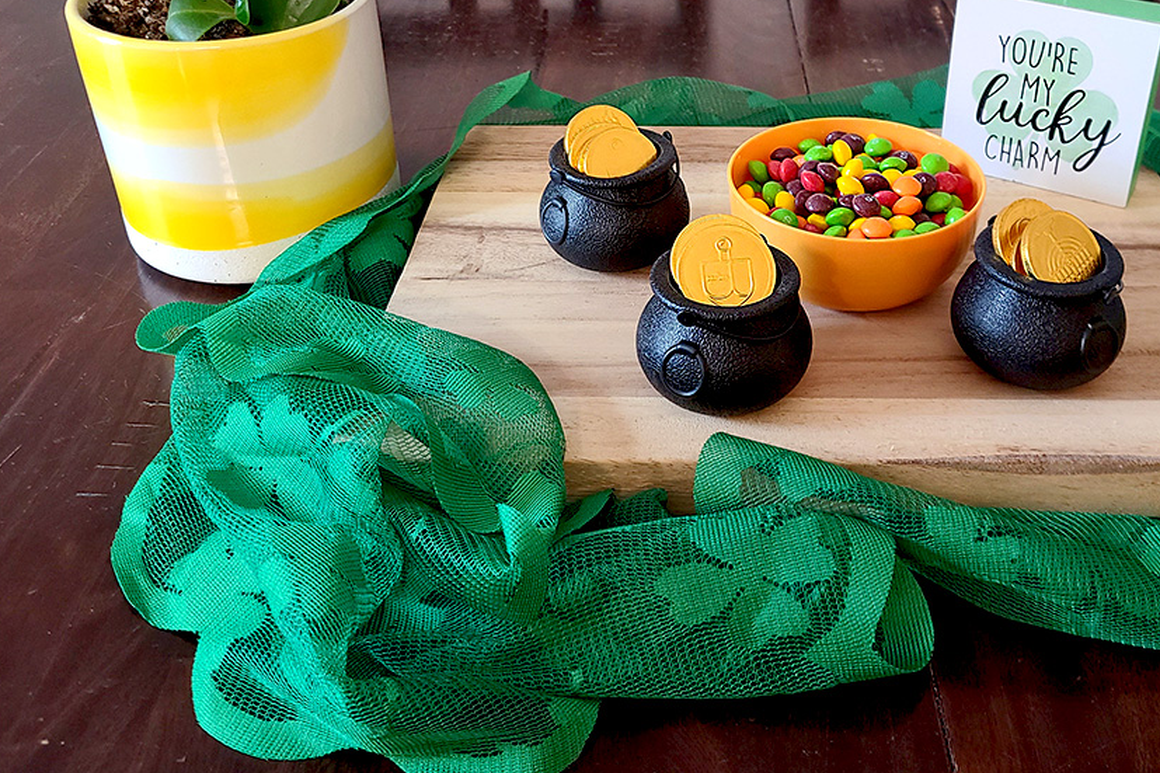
1. What depth does the camera see the orange plastic bowl at [860, 257] at (millimeters)?
685
2. camera to the photo holder stand at [1055, 75] longer than camera to the black cauldron pot at [724, 345]?
yep
3. Give me the range from the camera to the small black pot with gold coin at [1041, 299]. Answer in millimeters.
646
4. Is the gap between the camera and the spot at pixel [988, 417] smaller than 400 millimetres?
nope
5. What is the distance between the camera and the ceramic flower pot at [237, 133] (millimeters)?
730
